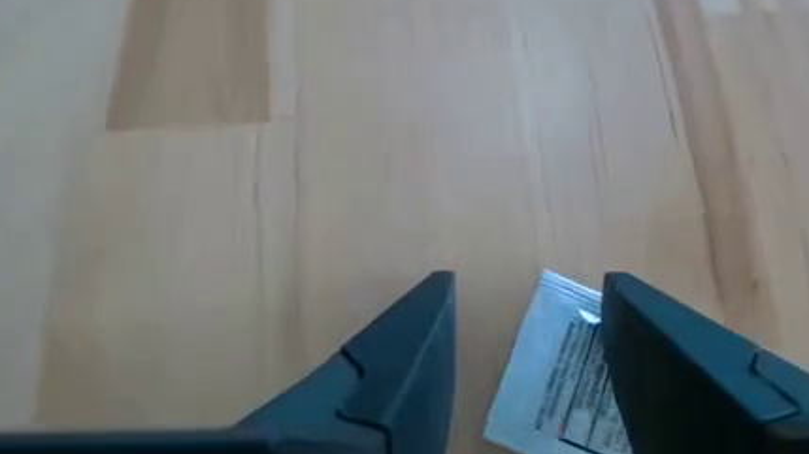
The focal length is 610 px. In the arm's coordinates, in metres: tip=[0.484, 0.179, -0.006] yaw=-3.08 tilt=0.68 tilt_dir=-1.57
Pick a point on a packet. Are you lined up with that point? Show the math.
Packet: at (566, 389)
Where the gripper would land if lowered vertically: (532, 295)
Offset right in the picture: about 0.005 m
Offset up in the picture: about -0.016 m
Picture right, in the arm's axes = (cos(yaw), sin(yaw)) = (cos(-3.08), sin(-3.08)) = (-0.998, -0.062)
Picture up, in the arm's axes = (-sin(yaw), cos(yaw)) = (0.062, -0.998)
Move = offset right * picture right + offset up * picture up = 0.005 * (-0.998, -0.062) + (-0.016) * (0.062, -0.998) = (-0.006, 0.016) m
Target = tip + move = (0.484, 0.179) + (-0.006, 0.016) = (0.478, 0.195) m
Length of the move = sqrt((-0.006)^2 + 0.016^2) = 0.017 m
Lined up (within 0.02 m)? 0.017 < 0.02, so yes
